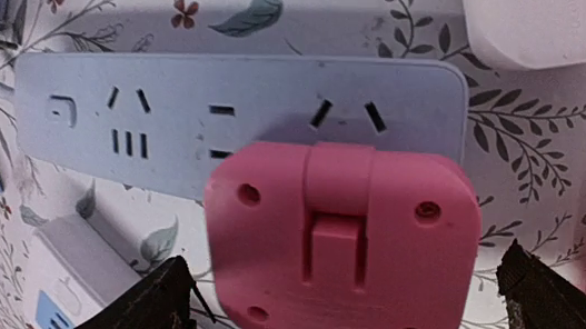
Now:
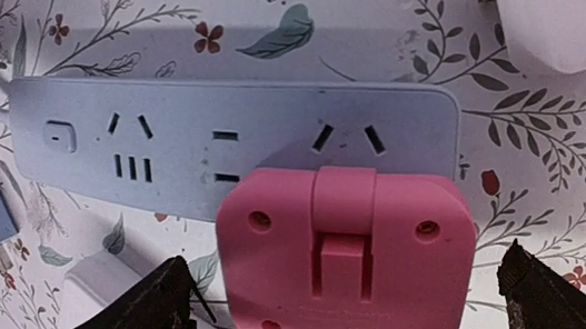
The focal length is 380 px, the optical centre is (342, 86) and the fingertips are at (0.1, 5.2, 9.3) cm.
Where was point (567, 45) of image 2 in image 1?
[533, 37]
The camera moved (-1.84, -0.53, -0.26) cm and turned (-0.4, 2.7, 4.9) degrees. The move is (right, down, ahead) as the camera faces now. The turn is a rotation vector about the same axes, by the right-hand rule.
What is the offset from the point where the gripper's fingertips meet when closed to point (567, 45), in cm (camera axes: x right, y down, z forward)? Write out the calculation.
In image 1: (533, 37)
Lens distortion: too large to triangulate
Estimated depth ≈ 8.9 cm
Right of the camera ≈ 6.0 cm
Down from the camera ≈ -1.1 cm
Offset = (right, down, depth) - fingertips = (6.0, -1.1, 8.9) - (0.1, 5.2, 9.3) = (5.9, -6.3, -0.4) cm
Between the fingers? no
